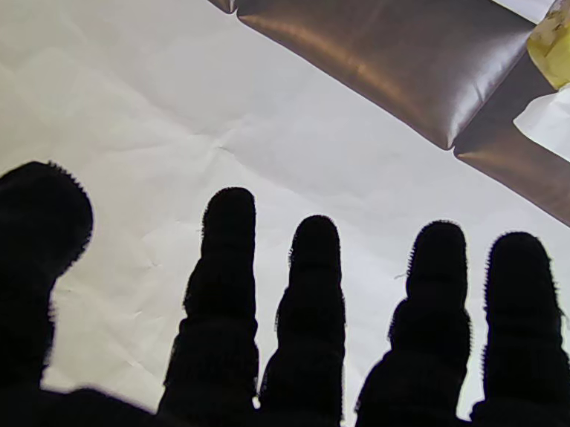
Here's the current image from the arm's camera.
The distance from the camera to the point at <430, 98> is 571 mm.
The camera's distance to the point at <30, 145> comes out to 760 mm.
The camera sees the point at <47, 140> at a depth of 748 mm.
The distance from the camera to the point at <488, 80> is 546 mm.
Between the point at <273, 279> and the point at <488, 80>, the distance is 454 mm.
